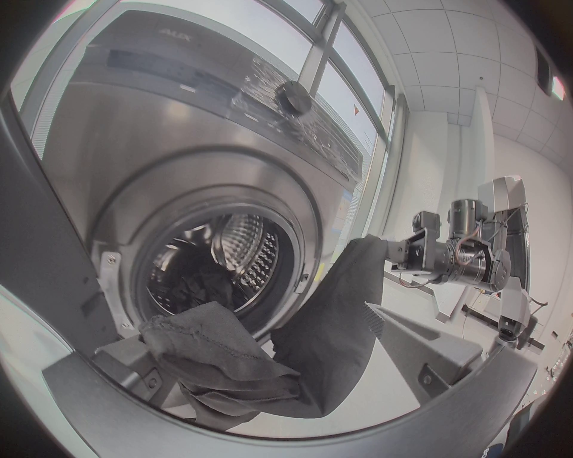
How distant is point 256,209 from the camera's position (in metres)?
0.232

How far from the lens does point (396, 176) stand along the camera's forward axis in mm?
1876

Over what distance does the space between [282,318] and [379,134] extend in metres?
2.477

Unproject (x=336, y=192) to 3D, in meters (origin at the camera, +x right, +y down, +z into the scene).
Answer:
(0.120, -0.084, 0.349)

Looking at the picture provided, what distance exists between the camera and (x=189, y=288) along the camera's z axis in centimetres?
37.8

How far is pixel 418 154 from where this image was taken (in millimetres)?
1726

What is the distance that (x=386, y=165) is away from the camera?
6.224ft

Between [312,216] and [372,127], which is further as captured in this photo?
[372,127]

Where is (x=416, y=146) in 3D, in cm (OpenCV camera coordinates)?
(200.6, -125.2, 172.5)

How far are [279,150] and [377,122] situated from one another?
2.210 meters

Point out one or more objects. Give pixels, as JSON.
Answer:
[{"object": "garment", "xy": [220, 357]}]

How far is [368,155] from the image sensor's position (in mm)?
1780

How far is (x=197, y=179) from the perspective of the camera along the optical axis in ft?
0.554

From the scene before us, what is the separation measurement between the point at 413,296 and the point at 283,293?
2.208m

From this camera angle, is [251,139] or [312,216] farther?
[312,216]

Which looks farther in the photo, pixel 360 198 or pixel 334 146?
pixel 360 198

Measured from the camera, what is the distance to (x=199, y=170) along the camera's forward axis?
16.5 cm

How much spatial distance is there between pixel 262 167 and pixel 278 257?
0.763ft
